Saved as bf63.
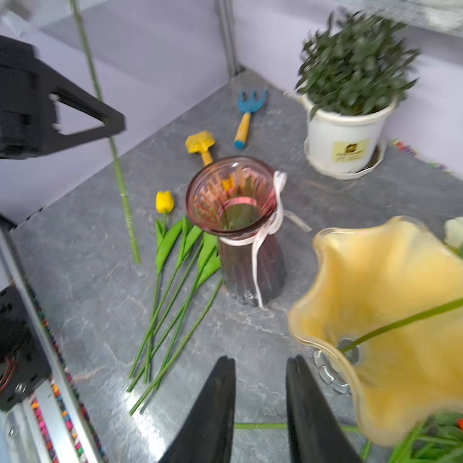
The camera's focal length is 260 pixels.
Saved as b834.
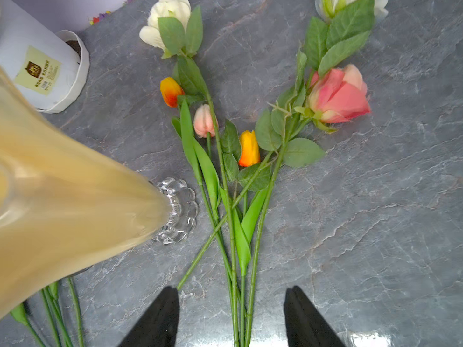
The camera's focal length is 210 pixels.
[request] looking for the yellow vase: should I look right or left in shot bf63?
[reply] right
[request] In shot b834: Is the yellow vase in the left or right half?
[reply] left
